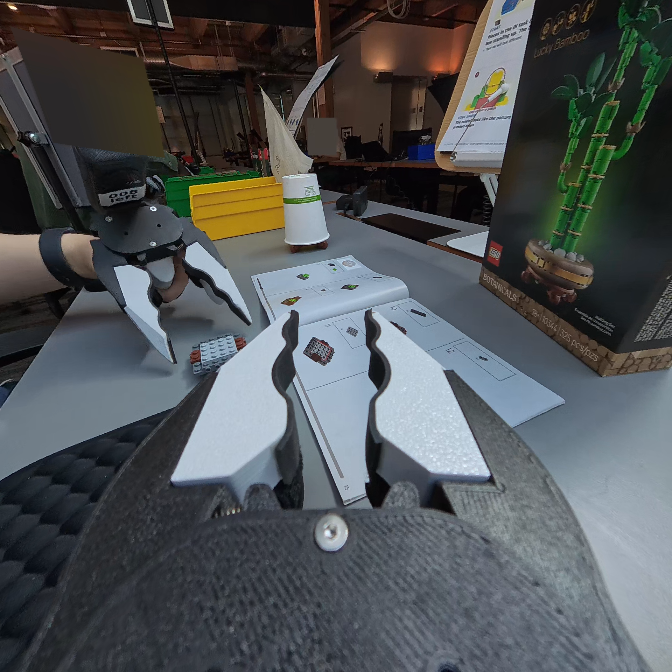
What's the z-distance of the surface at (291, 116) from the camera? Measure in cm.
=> approx. 126.3 cm
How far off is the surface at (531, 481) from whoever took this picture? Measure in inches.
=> approx. 2.4 in
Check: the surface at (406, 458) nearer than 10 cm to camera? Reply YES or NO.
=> YES
